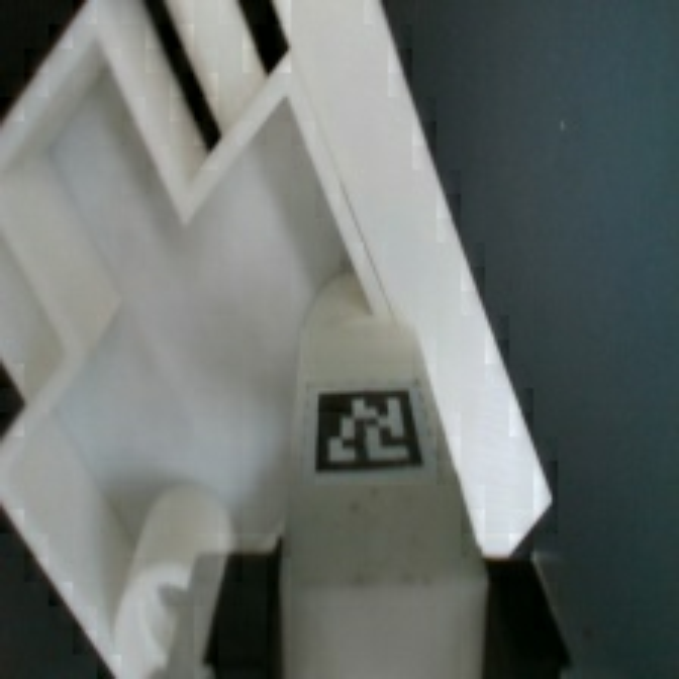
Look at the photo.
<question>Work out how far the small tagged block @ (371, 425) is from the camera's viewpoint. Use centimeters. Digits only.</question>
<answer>8.5</answer>
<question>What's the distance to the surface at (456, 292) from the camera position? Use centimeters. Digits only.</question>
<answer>12.7</answer>
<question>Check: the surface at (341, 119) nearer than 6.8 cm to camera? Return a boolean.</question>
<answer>false</answer>
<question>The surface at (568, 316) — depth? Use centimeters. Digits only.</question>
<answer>16.4</answer>
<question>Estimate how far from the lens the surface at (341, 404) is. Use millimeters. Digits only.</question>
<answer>88</answer>
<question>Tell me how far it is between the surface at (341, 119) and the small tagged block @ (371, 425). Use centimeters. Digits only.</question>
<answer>5.0</answer>
